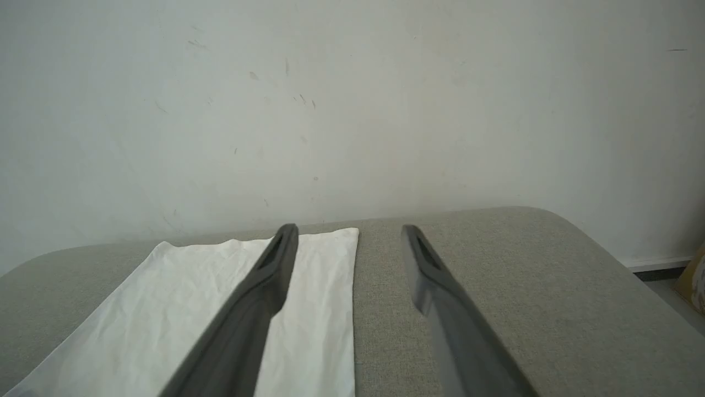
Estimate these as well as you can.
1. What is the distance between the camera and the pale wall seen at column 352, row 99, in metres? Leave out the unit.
0.489
